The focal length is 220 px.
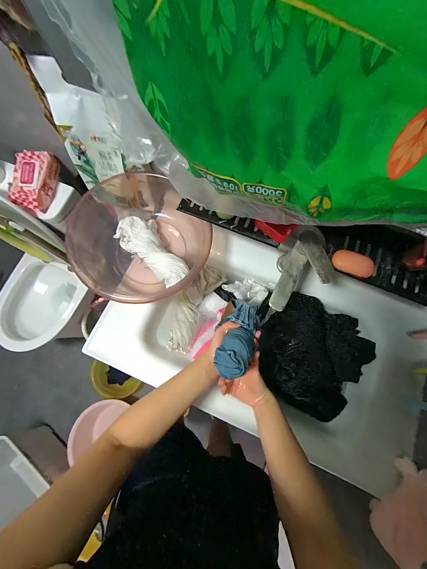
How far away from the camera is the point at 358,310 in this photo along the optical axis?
1.972 feet

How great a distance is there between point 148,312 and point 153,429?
0.995ft

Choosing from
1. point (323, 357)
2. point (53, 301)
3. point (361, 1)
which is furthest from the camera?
point (53, 301)

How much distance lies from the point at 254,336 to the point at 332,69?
0.408 meters

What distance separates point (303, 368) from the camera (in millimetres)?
564

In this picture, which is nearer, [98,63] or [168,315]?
[98,63]

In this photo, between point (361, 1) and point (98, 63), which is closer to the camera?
point (361, 1)

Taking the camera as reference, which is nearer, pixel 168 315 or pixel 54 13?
pixel 54 13

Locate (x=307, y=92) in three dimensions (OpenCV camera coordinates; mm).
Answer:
(69, -140, 158)

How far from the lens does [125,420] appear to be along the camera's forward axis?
0.367 meters

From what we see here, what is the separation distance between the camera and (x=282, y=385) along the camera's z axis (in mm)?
554

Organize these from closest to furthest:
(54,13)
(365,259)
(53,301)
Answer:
(54,13)
(365,259)
(53,301)

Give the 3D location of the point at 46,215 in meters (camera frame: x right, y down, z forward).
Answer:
(-0.556, -0.231, 0.724)

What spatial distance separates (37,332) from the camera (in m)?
1.167

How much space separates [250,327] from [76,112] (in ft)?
1.930

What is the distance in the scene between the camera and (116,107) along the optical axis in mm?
265

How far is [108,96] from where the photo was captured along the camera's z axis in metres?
0.254

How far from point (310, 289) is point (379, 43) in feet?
1.791

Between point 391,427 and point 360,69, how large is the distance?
68.6cm

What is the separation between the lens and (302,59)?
0.144 metres

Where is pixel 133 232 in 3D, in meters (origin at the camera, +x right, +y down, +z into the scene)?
(-0.217, -0.142, 0.590)

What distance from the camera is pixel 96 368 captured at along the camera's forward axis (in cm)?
118.5

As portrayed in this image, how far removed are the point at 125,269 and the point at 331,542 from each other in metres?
0.657
